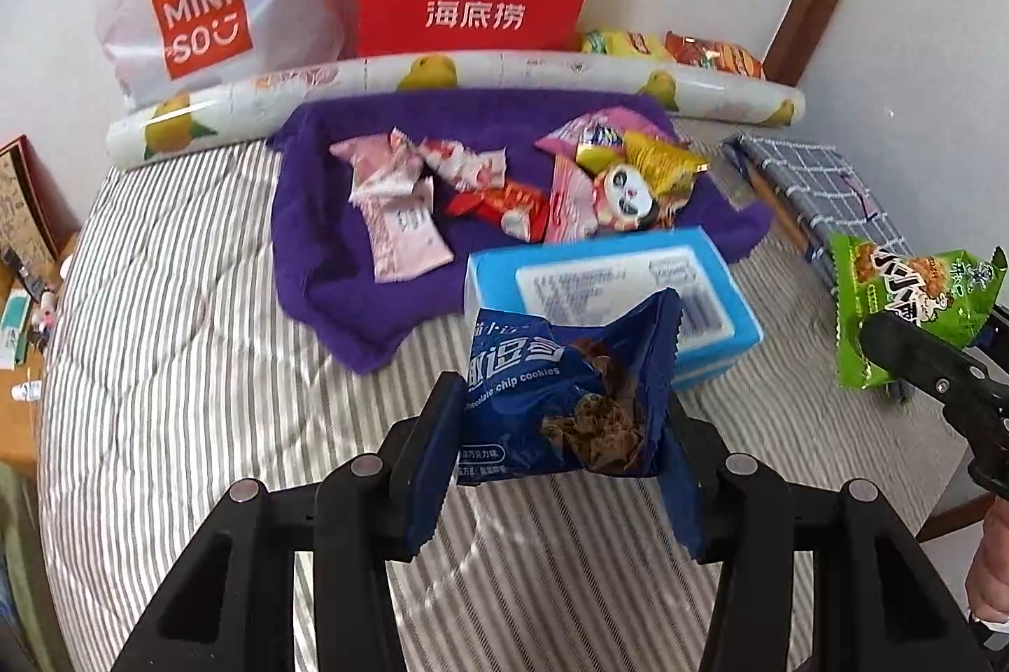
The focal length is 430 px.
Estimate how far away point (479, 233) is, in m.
0.292
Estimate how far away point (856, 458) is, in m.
0.255
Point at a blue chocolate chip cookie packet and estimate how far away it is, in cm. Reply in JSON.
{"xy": [553, 398], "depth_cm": 10.6}
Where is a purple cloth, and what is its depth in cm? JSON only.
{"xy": [320, 240], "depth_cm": 23.4}
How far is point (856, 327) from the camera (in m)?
0.134
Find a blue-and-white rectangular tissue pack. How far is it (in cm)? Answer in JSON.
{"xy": [585, 284], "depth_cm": 22.1}
